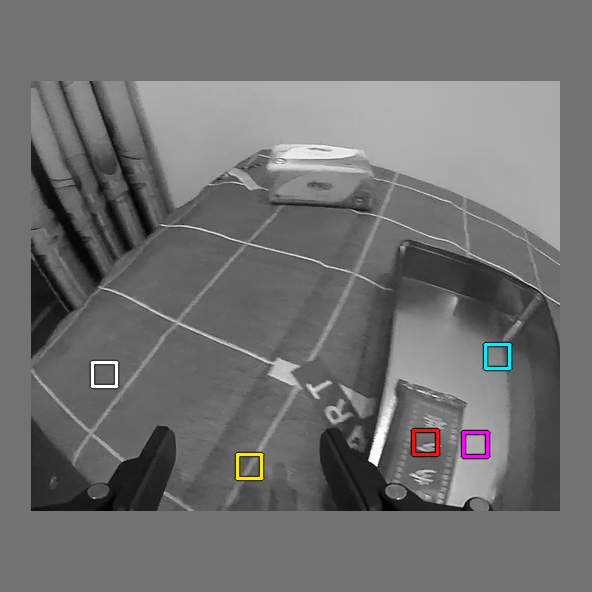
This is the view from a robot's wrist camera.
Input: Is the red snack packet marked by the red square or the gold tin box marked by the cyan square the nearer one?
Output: red snack packet
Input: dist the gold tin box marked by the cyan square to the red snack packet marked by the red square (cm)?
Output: 13.4
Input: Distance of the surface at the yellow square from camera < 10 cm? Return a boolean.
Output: False
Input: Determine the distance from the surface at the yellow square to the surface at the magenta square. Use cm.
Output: 17.8
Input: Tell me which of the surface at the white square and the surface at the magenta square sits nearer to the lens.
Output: surface at the magenta square
